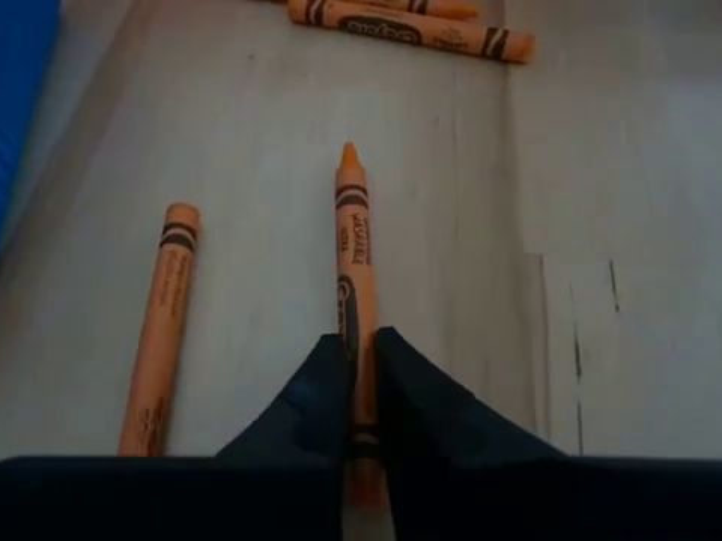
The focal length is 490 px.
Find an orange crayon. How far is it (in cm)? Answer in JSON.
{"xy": [355, 268], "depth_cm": 10.4}
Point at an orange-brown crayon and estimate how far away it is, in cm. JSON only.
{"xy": [161, 332], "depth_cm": 10.0}
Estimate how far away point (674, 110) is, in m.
0.126
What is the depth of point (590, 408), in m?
0.094
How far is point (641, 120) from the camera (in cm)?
12.5
